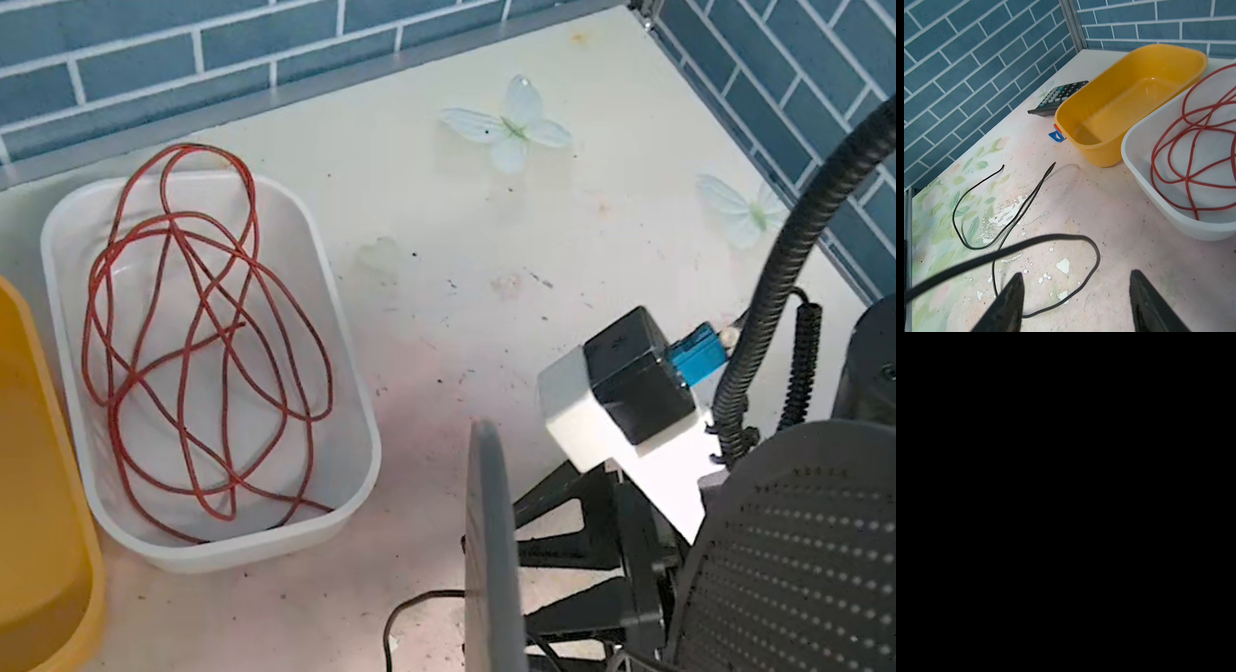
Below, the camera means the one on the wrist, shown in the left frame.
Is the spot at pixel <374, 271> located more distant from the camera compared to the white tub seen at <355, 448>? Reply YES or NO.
YES
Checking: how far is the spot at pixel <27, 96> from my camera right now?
60.6 cm
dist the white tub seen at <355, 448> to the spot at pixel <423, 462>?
6.0 cm
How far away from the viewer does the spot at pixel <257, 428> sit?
52.3 cm
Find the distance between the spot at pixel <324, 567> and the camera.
48.1 cm
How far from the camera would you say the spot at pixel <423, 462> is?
53.6 cm
